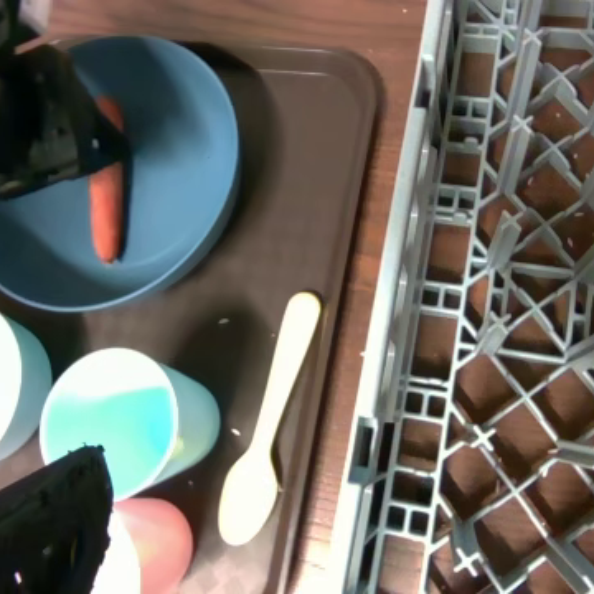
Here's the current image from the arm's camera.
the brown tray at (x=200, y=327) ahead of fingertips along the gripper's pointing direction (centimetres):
25.2
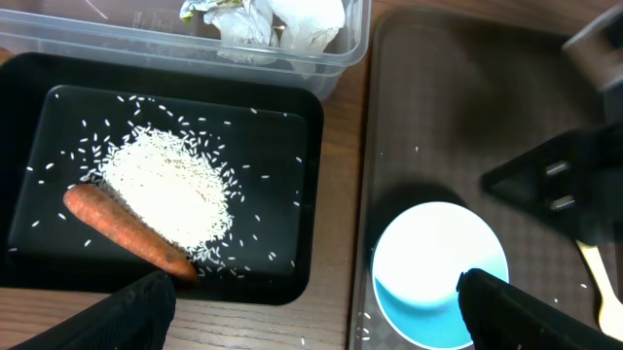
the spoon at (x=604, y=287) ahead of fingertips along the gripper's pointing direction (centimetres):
16.7
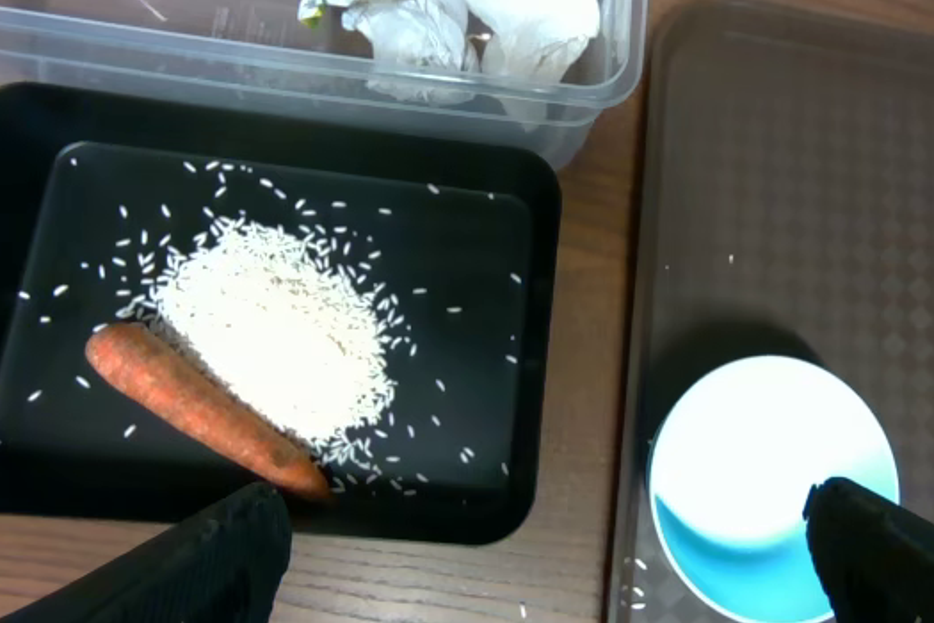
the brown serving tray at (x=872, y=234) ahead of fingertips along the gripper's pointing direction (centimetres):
25.8
